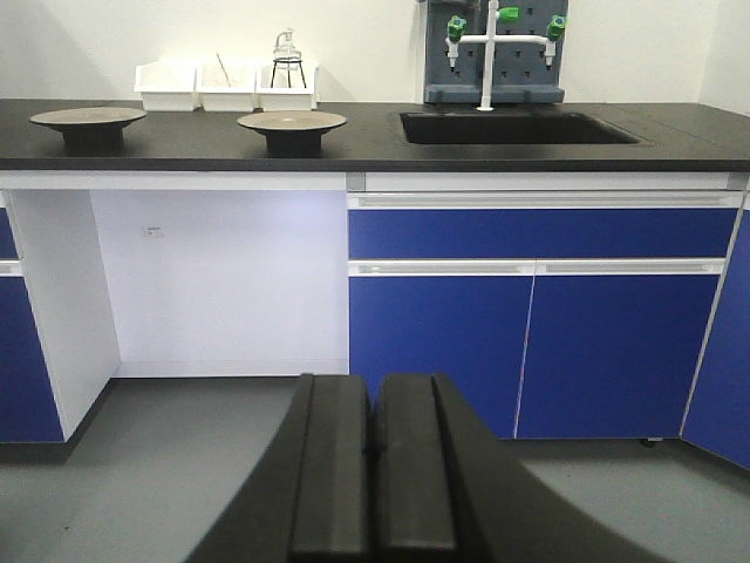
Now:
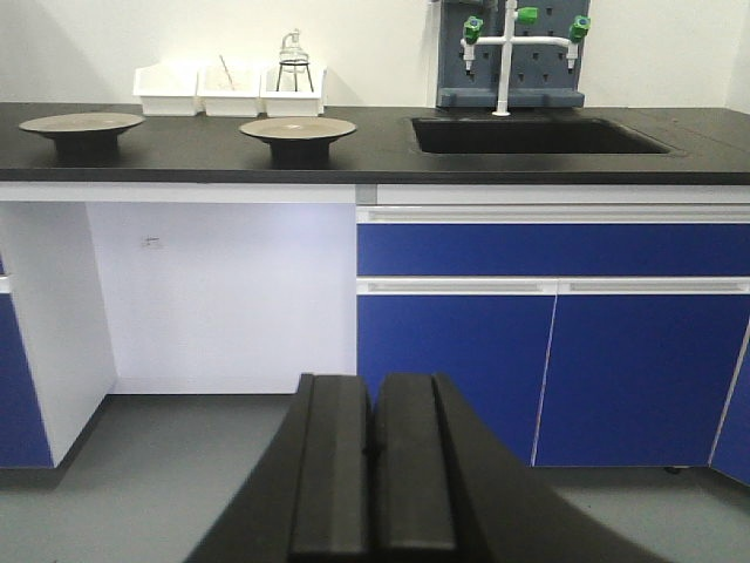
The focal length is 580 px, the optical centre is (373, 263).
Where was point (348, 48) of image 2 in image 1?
[340, 46]
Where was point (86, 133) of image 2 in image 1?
[94, 125]
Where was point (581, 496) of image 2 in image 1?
[562, 467]
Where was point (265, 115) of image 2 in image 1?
[260, 110]
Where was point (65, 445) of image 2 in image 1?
[73, 423]
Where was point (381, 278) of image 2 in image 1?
[371, 261]
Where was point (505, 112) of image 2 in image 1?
[489, 107]
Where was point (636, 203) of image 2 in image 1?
[607, 189]
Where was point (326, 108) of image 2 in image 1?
[319, 104]
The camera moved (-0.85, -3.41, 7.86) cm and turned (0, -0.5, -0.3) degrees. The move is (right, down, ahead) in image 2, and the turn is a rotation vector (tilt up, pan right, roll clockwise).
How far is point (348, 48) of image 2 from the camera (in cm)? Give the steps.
Same point in image 1: (340, 46)
Lens distortion: small
Without the rotation = (340, 46) rotated by (0, 0.5, 0.3) degrees = (346, 46)
Disparity in x = 346 − 348 = -2 px, too small to triangulate
Estimated depth ≈ 165.2 cm
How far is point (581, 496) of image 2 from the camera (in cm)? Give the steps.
Same point in image 1: (562, 467)
Lens distortion: small
Without the rotation = (562, 467) rotated by (0, 0.5, 0.3) degrees = (567, 469)
Disparity in y = 469 − 496 = -27 px
Pixels from centre = 469 − 263 = 206 px
Depth = (focal length × move down − pixels from centre × move ahead) ÷ disparity = (580 × (-3.41) − 206 × 7.86) ÷ (-27) = (-1977.8 − 1619.16) ÷ (-27) = -3596.96 ÷ (-27) = 133.2 cm
